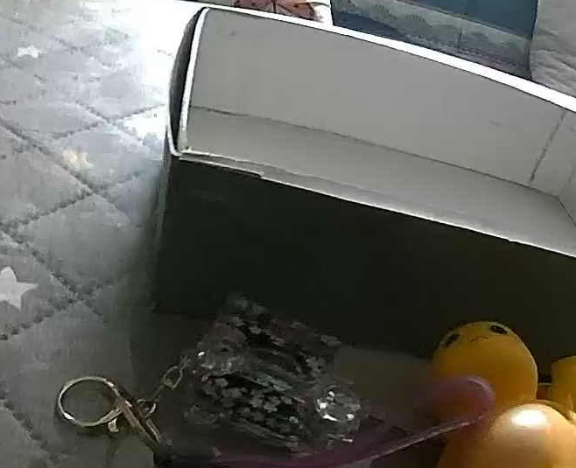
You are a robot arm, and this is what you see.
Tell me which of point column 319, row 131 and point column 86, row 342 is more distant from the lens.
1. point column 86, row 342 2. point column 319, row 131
2

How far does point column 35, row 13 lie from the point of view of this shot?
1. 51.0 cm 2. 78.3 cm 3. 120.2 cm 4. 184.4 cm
1

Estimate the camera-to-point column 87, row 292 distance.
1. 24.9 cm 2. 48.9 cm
1

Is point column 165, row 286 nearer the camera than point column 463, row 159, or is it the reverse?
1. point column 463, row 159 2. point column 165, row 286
2

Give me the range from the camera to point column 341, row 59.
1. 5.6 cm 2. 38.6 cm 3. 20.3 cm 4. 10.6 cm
2

